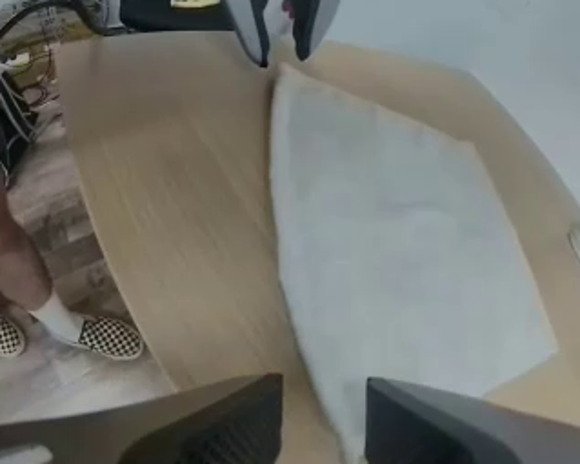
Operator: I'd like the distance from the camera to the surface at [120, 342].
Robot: around 26.9 in
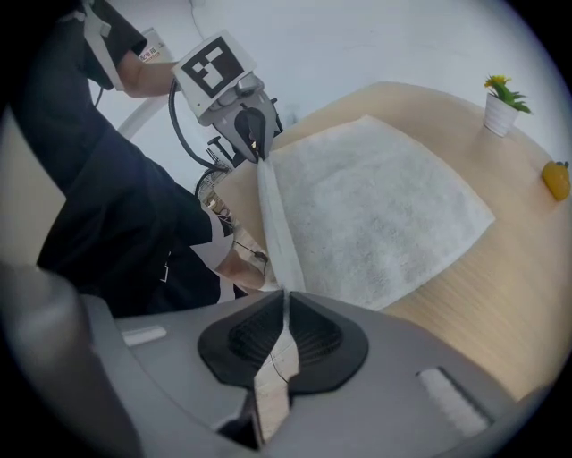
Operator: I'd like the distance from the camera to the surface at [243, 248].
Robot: around 47.4 in
